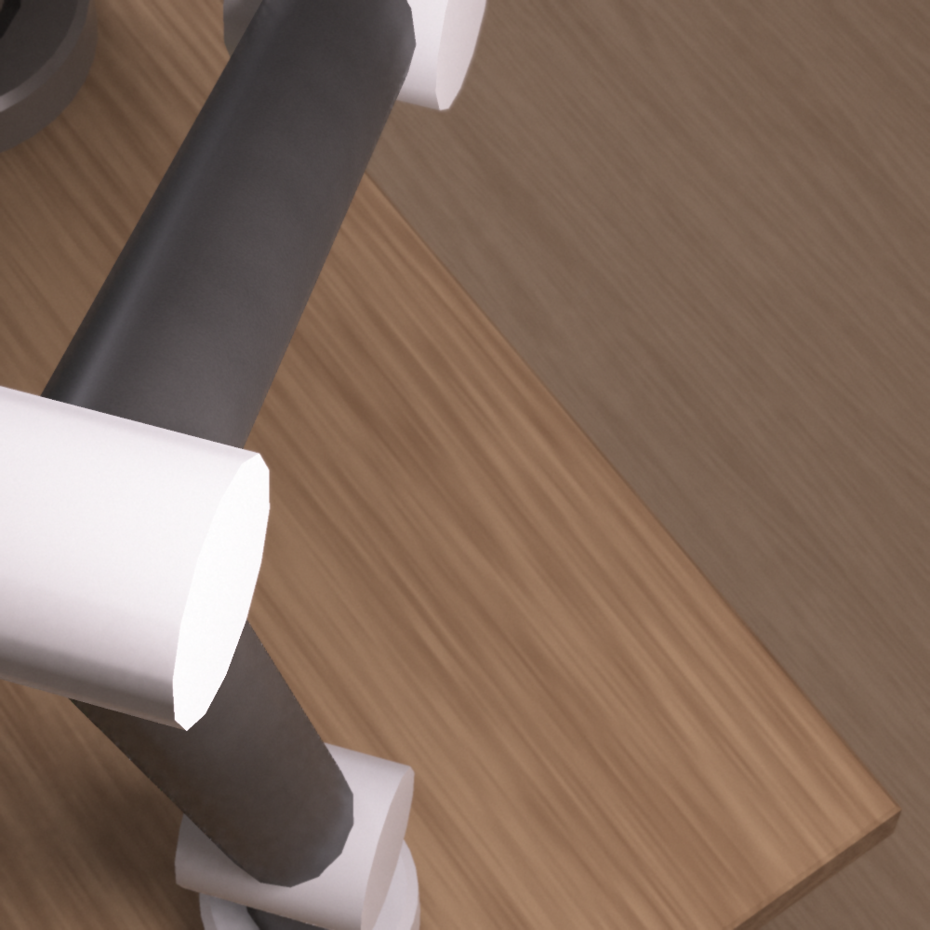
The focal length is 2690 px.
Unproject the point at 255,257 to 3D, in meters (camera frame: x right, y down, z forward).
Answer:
(-0.050, -0.049, 0.639)

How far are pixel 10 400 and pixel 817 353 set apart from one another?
134.0cm

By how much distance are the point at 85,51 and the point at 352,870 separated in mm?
444

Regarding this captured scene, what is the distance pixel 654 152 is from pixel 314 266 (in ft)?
4.255

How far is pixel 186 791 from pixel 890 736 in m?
1.066

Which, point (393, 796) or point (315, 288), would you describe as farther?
point (315, 288)

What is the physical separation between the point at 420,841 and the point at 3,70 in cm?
38.1

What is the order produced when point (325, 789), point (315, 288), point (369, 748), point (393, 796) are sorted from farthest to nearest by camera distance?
1. point (315, 288)
2. point (369, 748)
3. point (393, 796)
4. point (325, 789)

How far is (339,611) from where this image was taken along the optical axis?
41.70 inches

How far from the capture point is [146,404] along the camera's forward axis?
58.2 centimetres

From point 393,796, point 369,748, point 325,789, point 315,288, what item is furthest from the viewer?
point 315,288

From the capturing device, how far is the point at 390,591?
3.488ft

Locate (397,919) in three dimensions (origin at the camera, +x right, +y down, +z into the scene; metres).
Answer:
(-0.024, 0.163, 0.963)

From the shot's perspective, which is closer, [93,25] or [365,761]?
[365,761]

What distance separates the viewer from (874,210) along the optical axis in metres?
1.916

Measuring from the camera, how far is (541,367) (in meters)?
1.859

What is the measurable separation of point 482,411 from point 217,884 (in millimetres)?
275

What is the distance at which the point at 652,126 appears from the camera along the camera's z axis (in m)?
1.953

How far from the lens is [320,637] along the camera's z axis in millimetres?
1054

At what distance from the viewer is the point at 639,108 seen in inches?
77.21

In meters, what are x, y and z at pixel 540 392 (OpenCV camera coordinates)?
(0.031, -0.030, 1.105)

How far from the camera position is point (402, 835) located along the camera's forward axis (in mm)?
933

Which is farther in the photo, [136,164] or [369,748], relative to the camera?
[136,164]
